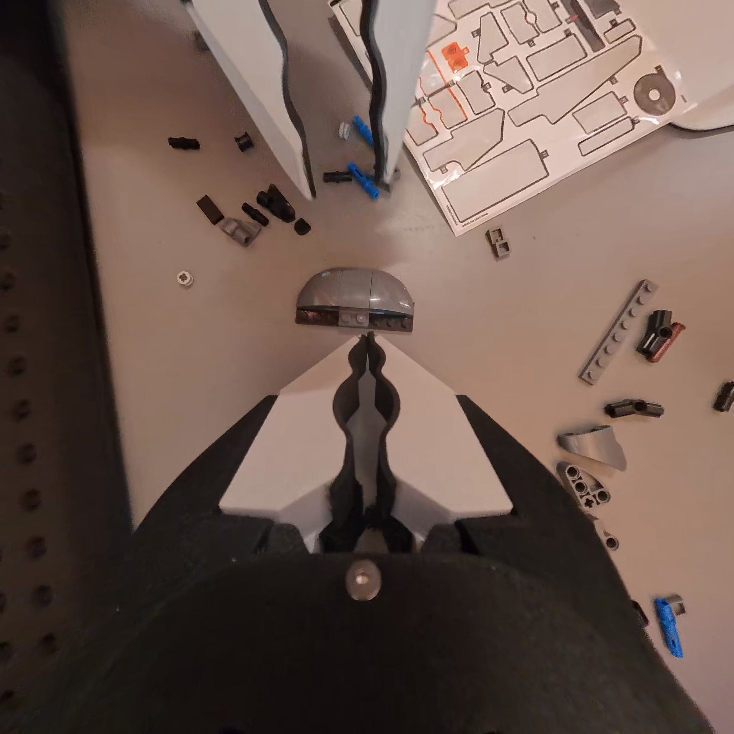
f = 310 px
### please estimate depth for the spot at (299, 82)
184 mm

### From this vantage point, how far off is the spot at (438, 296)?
171 mm

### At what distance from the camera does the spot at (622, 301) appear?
167 mm

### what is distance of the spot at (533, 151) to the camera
173 mm

